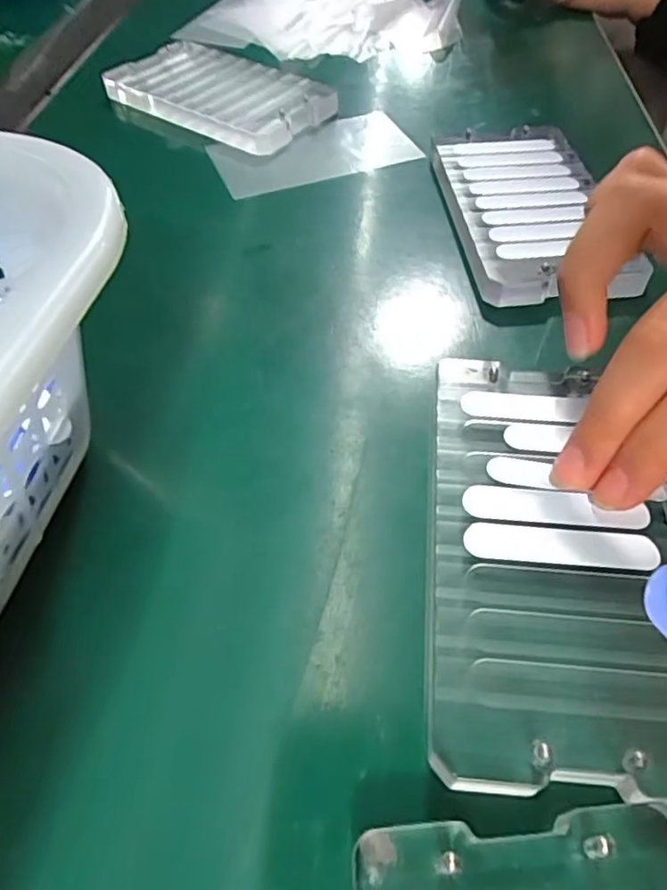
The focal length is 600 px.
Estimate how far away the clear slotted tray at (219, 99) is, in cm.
34.5
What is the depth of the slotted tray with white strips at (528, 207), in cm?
27.2
